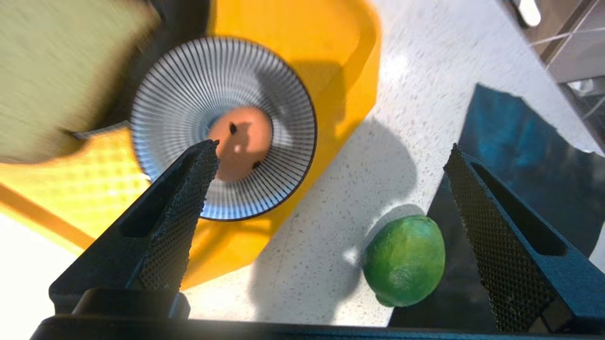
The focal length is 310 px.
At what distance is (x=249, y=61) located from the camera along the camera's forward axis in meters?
0.20

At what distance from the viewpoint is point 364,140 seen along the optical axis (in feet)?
0.95

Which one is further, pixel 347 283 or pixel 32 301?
pixel 347 283

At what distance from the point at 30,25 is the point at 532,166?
18.52 inches

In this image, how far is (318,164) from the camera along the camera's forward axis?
9.80 inches

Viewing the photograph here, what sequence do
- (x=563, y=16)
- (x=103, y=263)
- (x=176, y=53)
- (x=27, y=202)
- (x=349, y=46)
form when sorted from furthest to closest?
(x=563, y=16), (x=349, y=46), (x=27, y=202), (x=176, y=53), (x=103, y=263)

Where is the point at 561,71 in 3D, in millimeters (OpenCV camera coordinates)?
(1100, -424, 1285)

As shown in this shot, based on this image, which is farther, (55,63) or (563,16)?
(563,16)

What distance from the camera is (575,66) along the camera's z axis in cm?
123.6

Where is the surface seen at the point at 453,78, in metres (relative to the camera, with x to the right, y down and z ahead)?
(0.153, -0.095, 0.310)

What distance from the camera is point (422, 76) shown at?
300 millimetres

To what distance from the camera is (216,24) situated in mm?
238

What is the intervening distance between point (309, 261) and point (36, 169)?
226 millimetres

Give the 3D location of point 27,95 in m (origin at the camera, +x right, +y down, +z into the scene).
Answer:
(-0.172, -0.047, 0.189)

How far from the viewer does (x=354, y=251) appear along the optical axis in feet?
0.98

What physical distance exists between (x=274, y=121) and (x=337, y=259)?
0.495 feet

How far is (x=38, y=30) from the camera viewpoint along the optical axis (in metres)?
0.19

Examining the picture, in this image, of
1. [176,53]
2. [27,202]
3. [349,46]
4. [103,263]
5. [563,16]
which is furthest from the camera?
[563,16]

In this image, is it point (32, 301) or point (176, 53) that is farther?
point (32, 301)

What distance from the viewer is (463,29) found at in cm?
30.7

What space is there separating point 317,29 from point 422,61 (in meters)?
0.11

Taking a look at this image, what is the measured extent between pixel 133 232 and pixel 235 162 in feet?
0.45

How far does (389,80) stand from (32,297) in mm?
345
